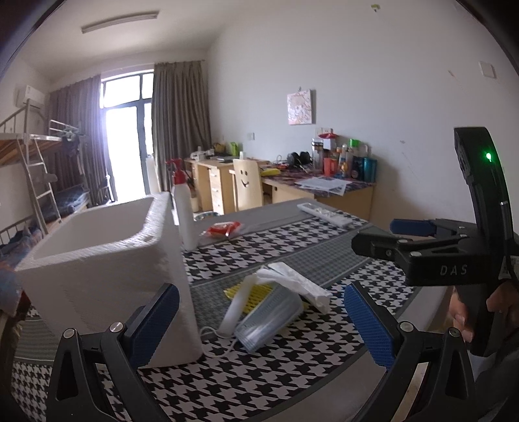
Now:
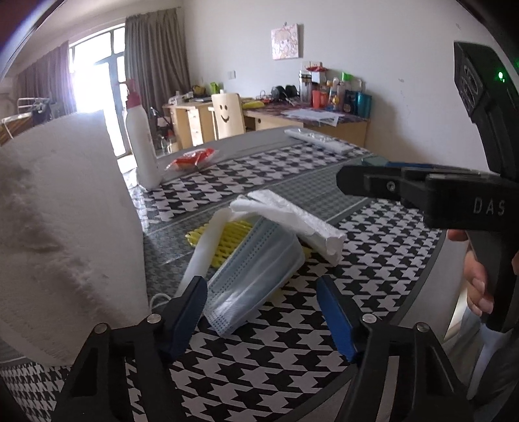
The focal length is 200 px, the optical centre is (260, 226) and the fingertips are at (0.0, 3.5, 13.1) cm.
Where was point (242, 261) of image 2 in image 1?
[264, 308]
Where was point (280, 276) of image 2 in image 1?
[286, 318]
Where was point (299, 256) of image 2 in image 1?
[299, 307]
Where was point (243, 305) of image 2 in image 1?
[264, 333]
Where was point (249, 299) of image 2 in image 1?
[268, 330]
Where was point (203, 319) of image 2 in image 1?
[237, 342]
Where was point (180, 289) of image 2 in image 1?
[222, 325]
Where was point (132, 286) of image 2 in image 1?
[187, 321]
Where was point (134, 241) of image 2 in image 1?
[184, 291]
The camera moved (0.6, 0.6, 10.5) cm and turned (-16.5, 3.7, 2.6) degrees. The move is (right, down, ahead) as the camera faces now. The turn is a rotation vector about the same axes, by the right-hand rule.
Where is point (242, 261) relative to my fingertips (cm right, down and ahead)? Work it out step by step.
In image 1: (264, 308)
Lens distortion: too large to triangulate
Depth by eye ≈ 14.6 cm
Right of the camera = (x - centre x) · depth / focal length = (242 - 260) · 14.6 / 200 = -1.3 cm
Down from the camera = (y - centre y) · depth / focal length = (261 - 226) · 14.6 / 200 = 2.6 cm
From the fingertips = (right, down, depth) - fingertips = (-1.3, 2.6, 14.6) - (0.0, 3.5, 13.1) = (-1.3, -0.9, 1.5) cm
Between the fingers? no
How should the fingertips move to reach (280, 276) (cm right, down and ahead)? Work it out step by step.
In image 1: (286, 318)
Lens distortion: too large to triangulate
Depth by eye ≈ 14.1 cm
Right of the camera = (x - centre x) · depth / focal length = (280 - 260) · 14.1 / 200 = 1.4 cm
Down from the camera = (y - centre y) · depth / focal length = (276 - 226) · 14.1 / 200 = 3.5 cm
From the fingertips = (right, down, depth) - fingertips = (1.4, 3.5, 14.1) - (0.0, 3.5, 13.1) = (1.4, 0.0, 1.0) cm
Between the fingers? maybe
